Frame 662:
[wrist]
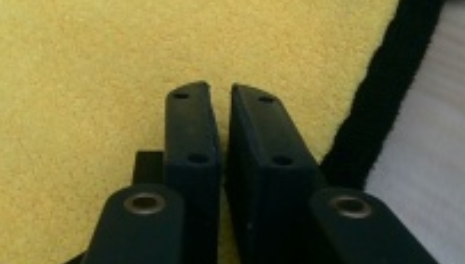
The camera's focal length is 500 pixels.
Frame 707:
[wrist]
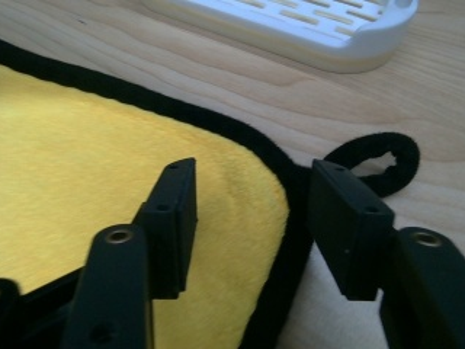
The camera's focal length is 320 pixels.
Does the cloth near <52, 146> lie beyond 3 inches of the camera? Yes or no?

Yes.

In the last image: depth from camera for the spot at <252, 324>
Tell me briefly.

I'd estimate 4.0 inches.

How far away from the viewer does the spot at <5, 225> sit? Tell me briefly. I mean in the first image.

Its depth is about 3.5 inches.

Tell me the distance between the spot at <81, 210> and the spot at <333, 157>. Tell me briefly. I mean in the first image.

Roughly 2.0 inches.

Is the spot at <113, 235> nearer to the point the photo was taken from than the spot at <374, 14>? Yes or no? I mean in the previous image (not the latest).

Yes.

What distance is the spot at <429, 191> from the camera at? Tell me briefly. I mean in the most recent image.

5.0 inches or so.

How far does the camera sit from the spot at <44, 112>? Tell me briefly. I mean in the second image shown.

It's roughly 5.5 inches from the lens.

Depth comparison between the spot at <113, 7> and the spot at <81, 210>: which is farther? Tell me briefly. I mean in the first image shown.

That would be the spot at <113, 7>.

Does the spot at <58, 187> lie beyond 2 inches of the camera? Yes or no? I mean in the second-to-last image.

Yes.

